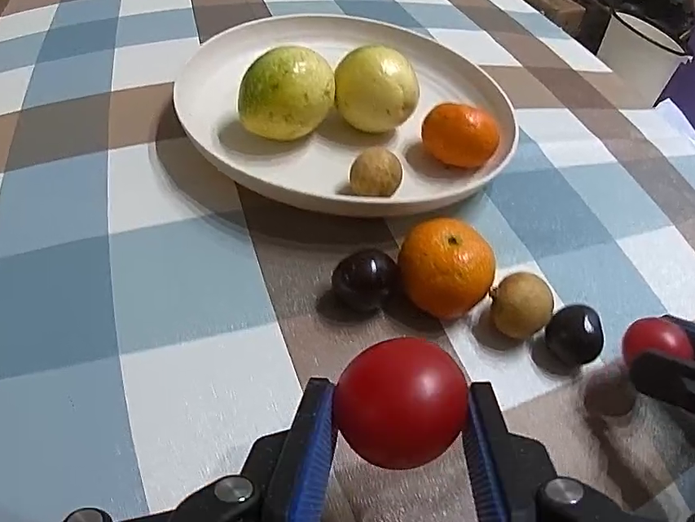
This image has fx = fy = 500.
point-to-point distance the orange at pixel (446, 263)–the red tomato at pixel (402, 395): 0.093 m.
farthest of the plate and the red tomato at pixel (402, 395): The plate.
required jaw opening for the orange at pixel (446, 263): 0.038 m.
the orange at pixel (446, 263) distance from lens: 0.191 m.
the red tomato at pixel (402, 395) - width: 0.030 m.
